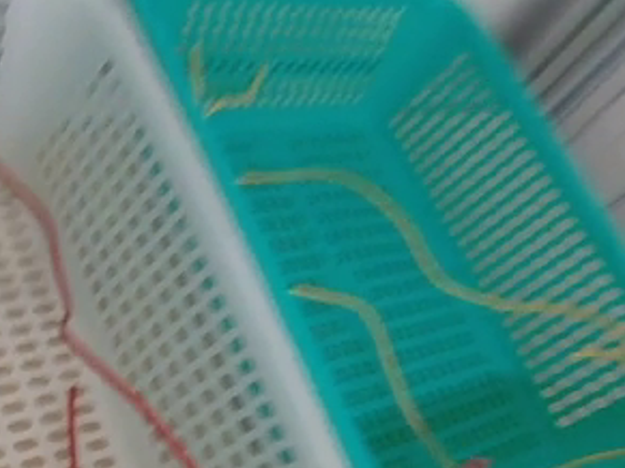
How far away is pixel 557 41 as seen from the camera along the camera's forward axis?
77.6 centimetres

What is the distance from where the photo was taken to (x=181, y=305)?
1.253 feet

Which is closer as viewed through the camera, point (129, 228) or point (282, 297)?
point (282, 297)

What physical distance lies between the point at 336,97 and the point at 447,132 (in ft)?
0.272

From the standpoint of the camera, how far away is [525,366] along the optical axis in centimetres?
55.4

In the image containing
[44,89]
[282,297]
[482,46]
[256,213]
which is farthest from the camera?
[482,46]

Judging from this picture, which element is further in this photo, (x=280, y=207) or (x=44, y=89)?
(x=280, y=207)

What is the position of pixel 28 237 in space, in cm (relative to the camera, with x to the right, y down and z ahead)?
(-14.9, 0.2, 43.8)

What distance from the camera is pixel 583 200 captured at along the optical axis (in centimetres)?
52.9

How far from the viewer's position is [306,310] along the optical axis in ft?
1.648

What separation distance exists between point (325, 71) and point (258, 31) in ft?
0.249

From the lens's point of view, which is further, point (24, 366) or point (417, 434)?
point (417, 434)

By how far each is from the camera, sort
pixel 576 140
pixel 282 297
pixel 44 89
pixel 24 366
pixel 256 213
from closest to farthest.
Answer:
pixel 282 297 → pixel 24 366 → pixel 44 89 → pixel 256 213 → pixel 576 140

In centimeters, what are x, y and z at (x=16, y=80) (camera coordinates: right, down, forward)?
(-15.4, -7.9, 43.6)

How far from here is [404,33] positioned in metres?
0.590

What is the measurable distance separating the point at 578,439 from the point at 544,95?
0.386 meters

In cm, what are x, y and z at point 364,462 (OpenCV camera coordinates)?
(2.1, 9.3, 33.8)

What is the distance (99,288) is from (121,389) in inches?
2.07

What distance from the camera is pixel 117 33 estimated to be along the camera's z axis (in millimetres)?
411

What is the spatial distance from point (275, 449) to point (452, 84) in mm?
335

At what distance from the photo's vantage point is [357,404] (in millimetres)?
483

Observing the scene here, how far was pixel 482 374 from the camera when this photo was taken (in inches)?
21.47

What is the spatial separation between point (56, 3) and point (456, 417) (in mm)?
328
